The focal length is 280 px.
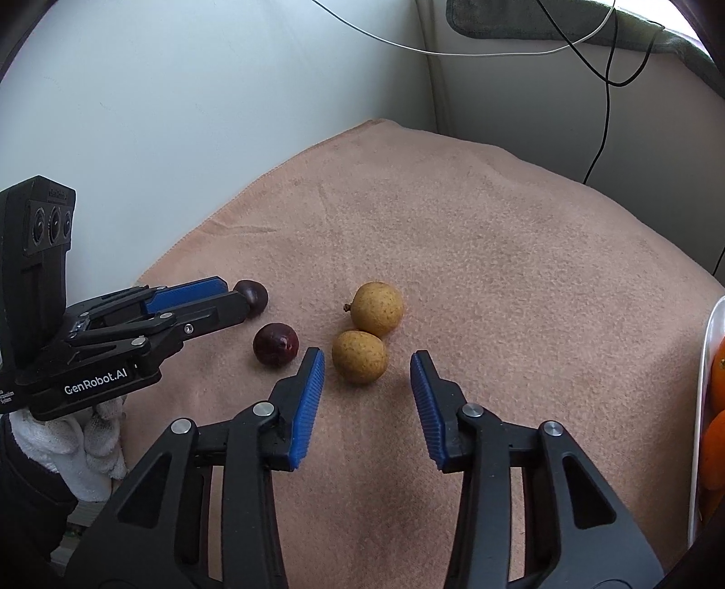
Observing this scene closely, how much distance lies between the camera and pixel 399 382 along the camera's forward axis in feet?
0.412

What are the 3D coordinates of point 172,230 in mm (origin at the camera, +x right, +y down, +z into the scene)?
(-190, -55, 226)

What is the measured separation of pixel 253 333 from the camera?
0.159m

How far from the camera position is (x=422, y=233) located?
0.588 ft

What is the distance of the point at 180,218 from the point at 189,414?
0.189m

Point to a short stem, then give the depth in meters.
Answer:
(347, 307), 0.137 meters

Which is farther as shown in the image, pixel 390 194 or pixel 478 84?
pixel 478 84

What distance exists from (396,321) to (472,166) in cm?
16.4

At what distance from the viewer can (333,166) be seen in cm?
26.3

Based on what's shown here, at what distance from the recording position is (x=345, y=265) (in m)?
0.177

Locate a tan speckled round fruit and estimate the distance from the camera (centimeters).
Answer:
(359, 356), 11.8 centimeters

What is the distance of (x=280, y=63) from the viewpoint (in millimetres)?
206

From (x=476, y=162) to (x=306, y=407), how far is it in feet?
0.762

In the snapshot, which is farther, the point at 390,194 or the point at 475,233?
the point at 390,194

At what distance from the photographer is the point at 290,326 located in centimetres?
14.7

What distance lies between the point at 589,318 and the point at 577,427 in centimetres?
6.0

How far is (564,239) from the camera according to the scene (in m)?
0.147

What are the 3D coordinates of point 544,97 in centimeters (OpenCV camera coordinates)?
(22.5, -23.5, 23.3)

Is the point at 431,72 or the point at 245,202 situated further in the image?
the point at 431,72
